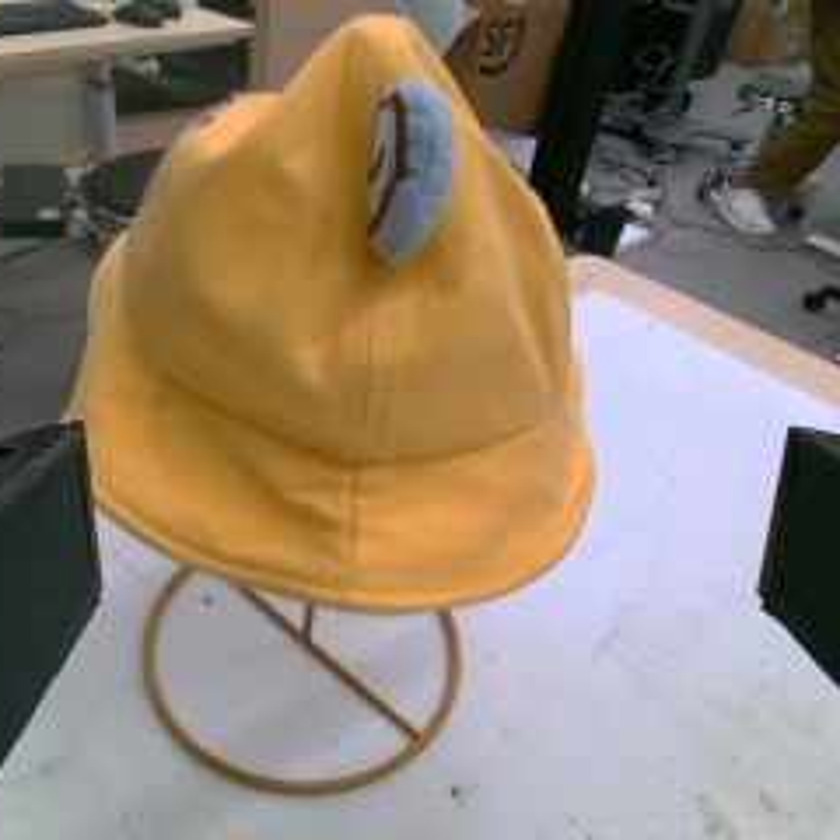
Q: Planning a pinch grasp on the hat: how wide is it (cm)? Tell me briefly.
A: Close to 14.6 cm.
